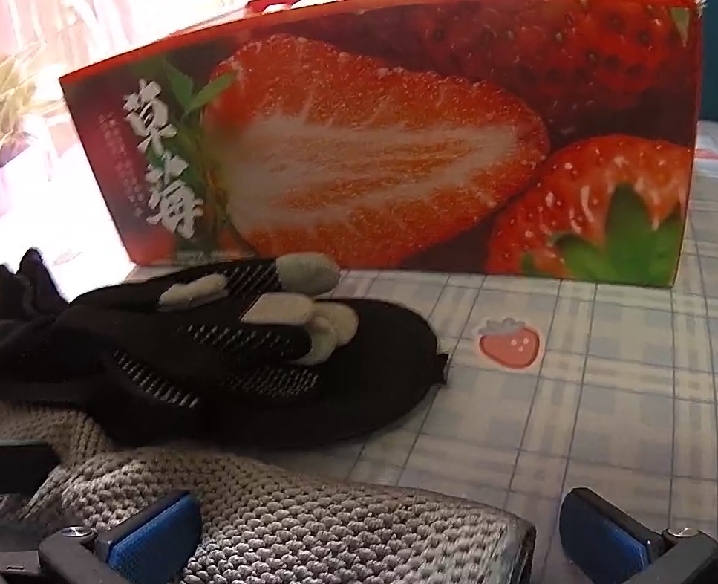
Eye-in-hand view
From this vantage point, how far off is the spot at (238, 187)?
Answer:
approximately 26.6 cm
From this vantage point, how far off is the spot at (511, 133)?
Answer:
approximately 20.6 cm
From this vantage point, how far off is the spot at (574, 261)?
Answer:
approximately 23.1 cm
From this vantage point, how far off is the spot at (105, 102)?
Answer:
approximately 25.8 cm
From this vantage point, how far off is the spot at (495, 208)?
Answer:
approximately 22.9 cm
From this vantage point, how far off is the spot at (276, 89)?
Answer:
approximately 22.7 cm
